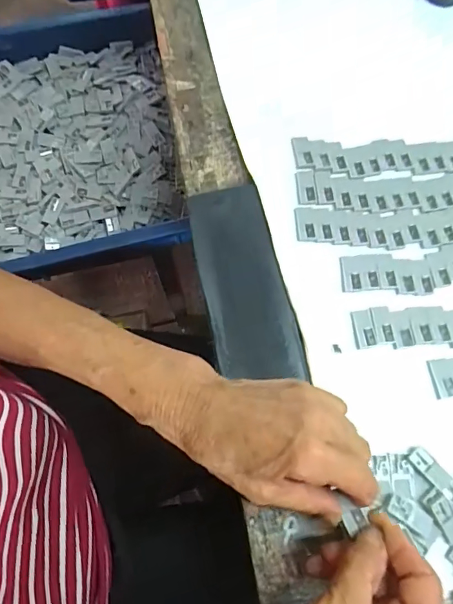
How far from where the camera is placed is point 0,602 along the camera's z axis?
0.243 meters

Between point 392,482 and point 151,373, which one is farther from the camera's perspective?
point 392,482

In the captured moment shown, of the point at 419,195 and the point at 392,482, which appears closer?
the point at 392,482

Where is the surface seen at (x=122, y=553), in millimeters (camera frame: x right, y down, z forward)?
(-92, 223, 417)

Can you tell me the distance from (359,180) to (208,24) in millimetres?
229

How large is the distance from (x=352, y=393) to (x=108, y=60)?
481 millimetres

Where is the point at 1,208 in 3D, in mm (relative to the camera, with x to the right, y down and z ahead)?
(-238, -99, 489)

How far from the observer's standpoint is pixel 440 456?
12.13 inches

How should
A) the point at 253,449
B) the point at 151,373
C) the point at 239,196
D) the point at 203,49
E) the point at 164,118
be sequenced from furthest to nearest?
the point at 164,118 → the point at 203,49 → the point at 239,196 → the point at 151,373 → the point at 253,449

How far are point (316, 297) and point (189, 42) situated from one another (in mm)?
252

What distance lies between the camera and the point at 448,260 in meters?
0.345

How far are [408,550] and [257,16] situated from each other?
459 millimetres

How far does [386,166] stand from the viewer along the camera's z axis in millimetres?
366

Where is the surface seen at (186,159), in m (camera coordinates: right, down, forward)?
(-0.031, -0.114, 0.365)

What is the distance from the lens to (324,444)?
0.762ft

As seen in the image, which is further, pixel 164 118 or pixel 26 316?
pixel 164 118

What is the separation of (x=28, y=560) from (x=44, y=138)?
1.382 feet

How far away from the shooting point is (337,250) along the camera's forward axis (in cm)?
34.5

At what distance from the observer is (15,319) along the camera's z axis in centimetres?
27.9

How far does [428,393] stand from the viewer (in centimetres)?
32.3

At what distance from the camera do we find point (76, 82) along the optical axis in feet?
1.751

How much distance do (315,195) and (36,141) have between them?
334mm

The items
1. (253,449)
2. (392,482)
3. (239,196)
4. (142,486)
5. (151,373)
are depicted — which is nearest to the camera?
(253,449)
